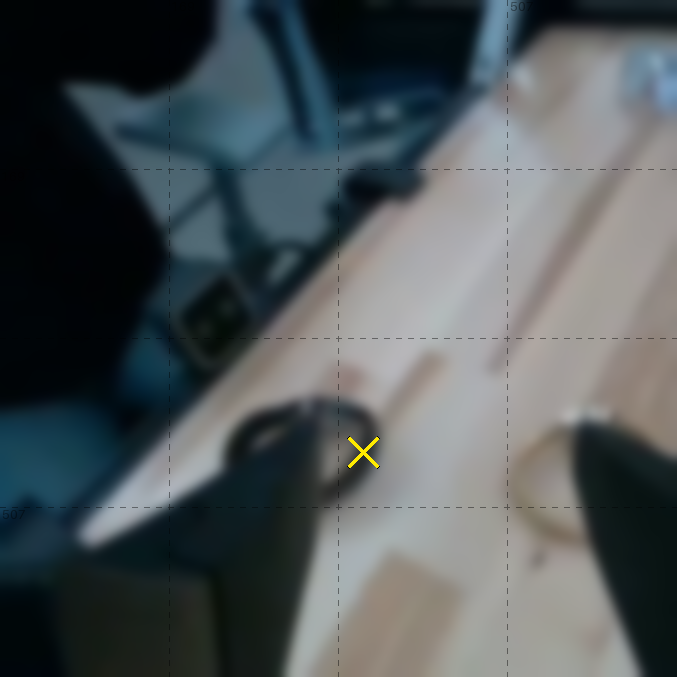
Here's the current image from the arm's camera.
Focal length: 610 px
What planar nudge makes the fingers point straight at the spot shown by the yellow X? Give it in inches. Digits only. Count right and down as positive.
-0.9, 3.4
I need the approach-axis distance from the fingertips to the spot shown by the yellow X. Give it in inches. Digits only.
5.6
